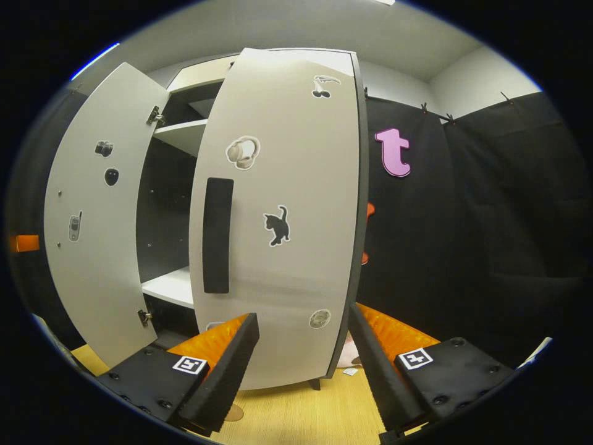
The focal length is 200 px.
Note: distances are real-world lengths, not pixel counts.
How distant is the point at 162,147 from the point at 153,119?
4.24 inches

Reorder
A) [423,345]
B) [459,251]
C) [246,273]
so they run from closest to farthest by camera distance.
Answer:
1. [423,345]
2. [246,273]
3. [459,251]

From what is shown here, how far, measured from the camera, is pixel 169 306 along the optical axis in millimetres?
483

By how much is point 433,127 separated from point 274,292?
1219 millimetres

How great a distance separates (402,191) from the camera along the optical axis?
0.798 m

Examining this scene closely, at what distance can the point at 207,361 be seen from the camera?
6.7cm

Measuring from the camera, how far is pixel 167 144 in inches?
16.76

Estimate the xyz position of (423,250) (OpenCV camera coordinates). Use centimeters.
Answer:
(60.0, 14.7, 78.5)

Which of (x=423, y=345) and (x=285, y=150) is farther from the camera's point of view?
(x=285, y=150)

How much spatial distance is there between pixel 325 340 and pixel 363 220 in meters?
0.282

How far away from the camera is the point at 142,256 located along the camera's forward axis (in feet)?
1.255

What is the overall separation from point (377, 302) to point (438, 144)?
0.992m

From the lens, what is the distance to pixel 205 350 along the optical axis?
77 mm

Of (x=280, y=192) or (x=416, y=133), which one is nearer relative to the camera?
(x=280, y=192)

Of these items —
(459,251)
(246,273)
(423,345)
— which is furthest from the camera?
(459,251)

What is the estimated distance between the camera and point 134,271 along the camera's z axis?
33.4 cm

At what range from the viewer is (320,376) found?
1.112ft

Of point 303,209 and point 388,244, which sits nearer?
point 303,209

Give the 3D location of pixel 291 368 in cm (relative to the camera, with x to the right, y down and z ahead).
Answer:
(-1.2, 36.9, 32.5)

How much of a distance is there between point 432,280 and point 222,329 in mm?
1017

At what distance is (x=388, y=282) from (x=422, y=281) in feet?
0.658

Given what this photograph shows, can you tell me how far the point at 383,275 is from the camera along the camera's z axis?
79.2cm

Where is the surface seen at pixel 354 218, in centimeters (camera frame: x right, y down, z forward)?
(10.0, -0.8, 32.7)
